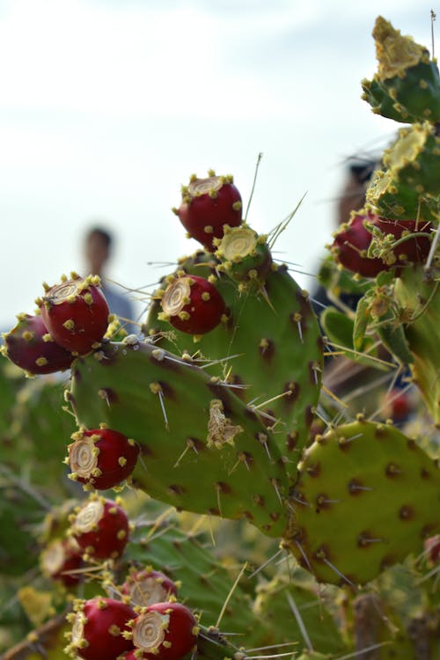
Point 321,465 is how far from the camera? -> around 1012 millimetres
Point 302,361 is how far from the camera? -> around 1002 millimetres
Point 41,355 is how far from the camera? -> around 913 millimetres
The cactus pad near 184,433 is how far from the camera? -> around 923 millimetres
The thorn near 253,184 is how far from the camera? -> around 983 millimetres
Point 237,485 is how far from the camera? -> around 953 millimetres
